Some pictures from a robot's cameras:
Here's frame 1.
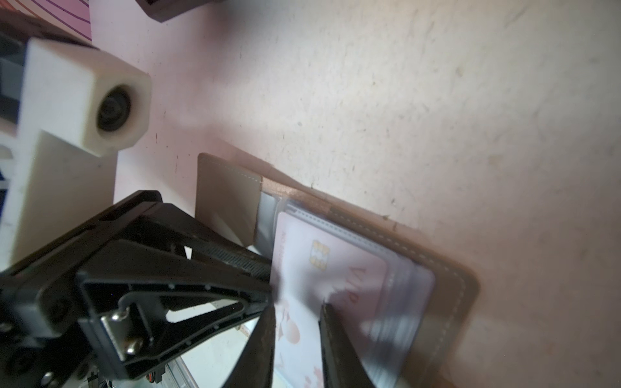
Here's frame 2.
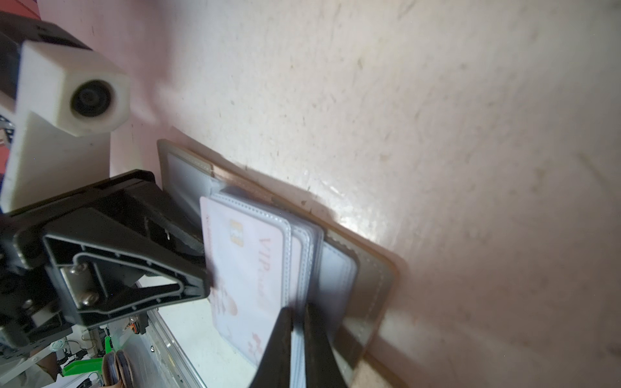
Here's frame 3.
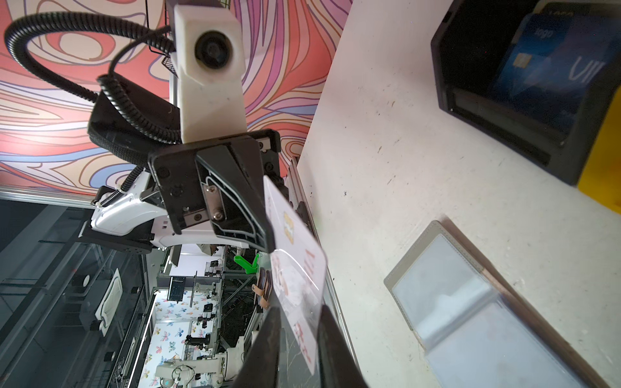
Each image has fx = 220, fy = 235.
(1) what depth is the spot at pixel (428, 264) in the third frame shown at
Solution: Approx. 22.7 cm
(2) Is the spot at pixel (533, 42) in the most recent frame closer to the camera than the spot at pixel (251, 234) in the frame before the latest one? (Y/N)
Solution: N
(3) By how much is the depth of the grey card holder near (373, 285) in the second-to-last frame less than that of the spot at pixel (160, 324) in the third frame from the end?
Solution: 3.7 cm
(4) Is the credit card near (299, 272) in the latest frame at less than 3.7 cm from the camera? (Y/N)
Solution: N
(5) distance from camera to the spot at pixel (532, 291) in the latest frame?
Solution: Approx. 15.8 cm
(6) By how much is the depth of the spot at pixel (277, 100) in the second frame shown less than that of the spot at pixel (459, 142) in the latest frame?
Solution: 13.7 cm
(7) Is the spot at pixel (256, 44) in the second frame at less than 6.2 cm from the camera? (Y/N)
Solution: N
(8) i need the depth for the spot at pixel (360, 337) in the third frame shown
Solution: Approx. 32.2 cm
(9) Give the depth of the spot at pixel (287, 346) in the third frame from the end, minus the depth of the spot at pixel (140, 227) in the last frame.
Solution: -28.8 cm
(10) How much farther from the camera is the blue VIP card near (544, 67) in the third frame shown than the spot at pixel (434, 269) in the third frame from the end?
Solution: 7.9 cm
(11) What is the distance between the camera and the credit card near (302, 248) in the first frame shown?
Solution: Approx. 9.9 cm
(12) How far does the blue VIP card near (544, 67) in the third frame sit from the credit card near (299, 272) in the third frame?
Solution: Approx. 22.0 cm
